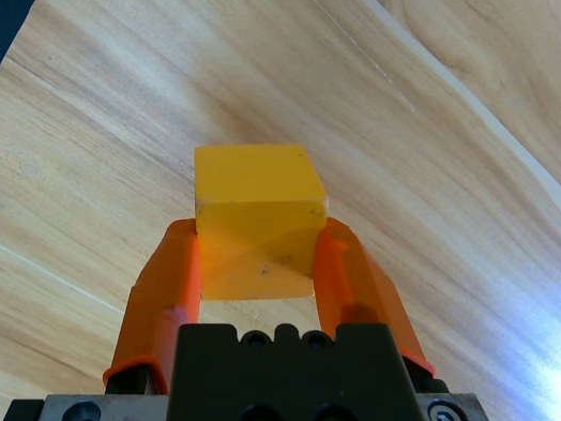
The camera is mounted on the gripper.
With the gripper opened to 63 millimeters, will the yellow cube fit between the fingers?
yes

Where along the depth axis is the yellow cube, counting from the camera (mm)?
128 millimeters

